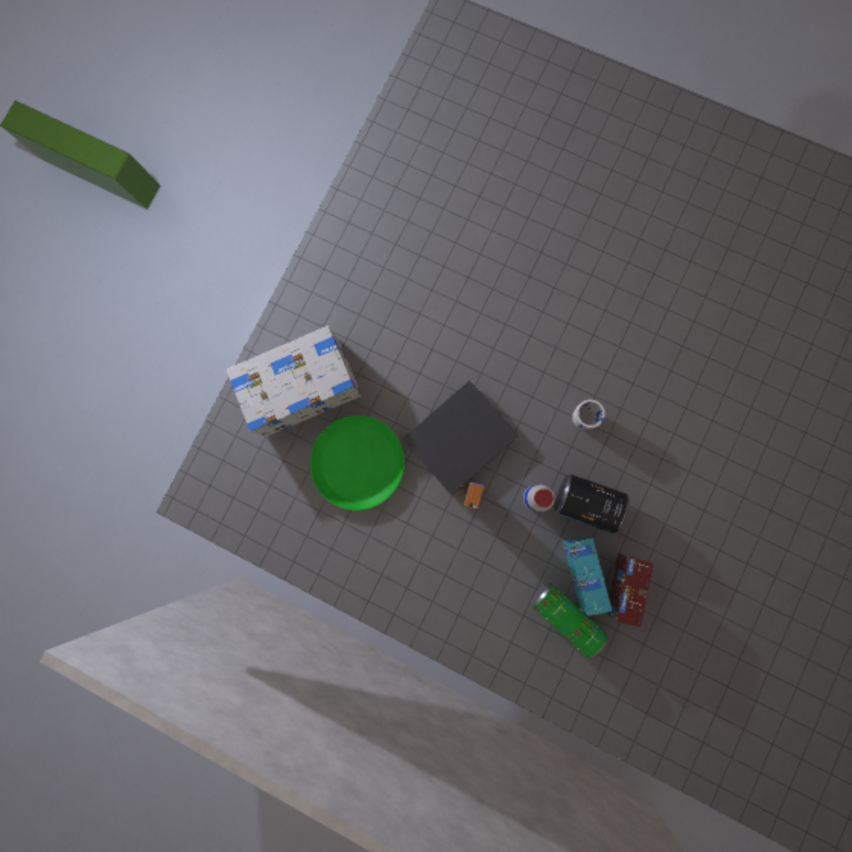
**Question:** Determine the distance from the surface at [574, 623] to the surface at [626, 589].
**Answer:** 10.3 centimetres.

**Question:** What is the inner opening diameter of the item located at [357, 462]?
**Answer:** 17.1 centimetres.

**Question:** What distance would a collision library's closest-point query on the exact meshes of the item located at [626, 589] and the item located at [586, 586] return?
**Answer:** 1.0 centimetres.

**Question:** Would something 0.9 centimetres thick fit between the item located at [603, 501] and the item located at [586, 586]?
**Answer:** Yes.

